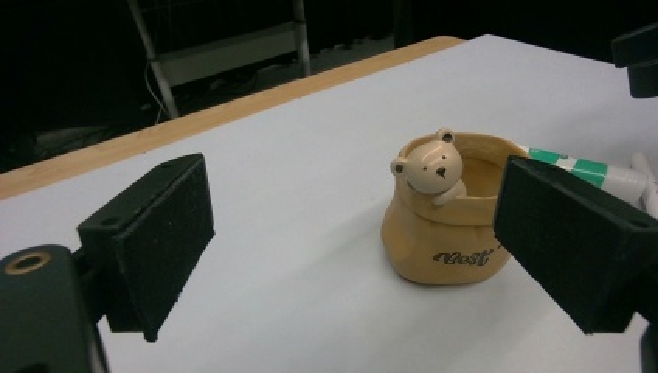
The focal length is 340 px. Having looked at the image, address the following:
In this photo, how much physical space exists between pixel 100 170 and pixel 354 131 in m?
0.27

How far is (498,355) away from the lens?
188 mm

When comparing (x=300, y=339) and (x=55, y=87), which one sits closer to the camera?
(x=300, y=339)

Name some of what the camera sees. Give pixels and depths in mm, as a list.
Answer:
- cup [444,219]: 183 mm

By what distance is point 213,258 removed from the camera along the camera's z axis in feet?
0.83

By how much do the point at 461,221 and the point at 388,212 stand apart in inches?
2.42

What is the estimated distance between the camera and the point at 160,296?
7.3 cm

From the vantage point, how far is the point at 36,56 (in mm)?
1397

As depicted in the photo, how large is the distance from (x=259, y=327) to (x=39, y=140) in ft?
6.82

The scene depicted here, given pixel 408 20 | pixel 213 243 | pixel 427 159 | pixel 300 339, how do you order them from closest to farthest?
pixel 427 159 < pixel 300 339 < pixel 213 243 < pixel 408 20

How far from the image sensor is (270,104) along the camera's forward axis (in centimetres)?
48.3

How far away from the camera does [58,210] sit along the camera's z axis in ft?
1.00

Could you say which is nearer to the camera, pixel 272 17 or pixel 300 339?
pixel 300 339

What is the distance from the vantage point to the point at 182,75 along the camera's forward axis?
1588mm

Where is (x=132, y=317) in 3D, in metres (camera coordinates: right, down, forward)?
(-0.039, 0.026, 0.067)

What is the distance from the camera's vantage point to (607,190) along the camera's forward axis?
0.27 meters

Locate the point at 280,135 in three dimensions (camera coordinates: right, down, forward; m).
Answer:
(-0.056, -0.058, 0.383)

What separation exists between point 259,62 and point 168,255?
2266mm
